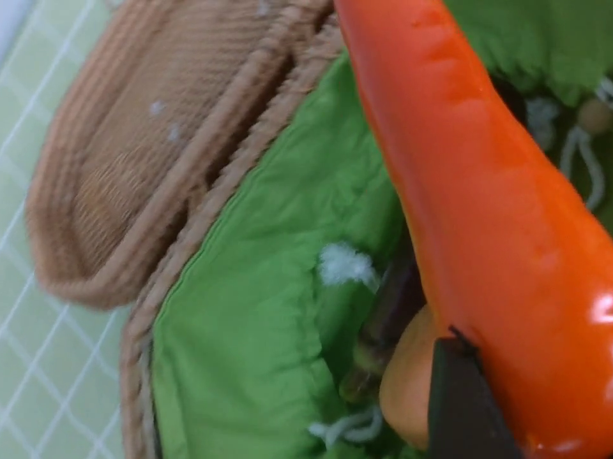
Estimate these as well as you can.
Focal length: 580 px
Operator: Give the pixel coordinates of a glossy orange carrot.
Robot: (493, 223)
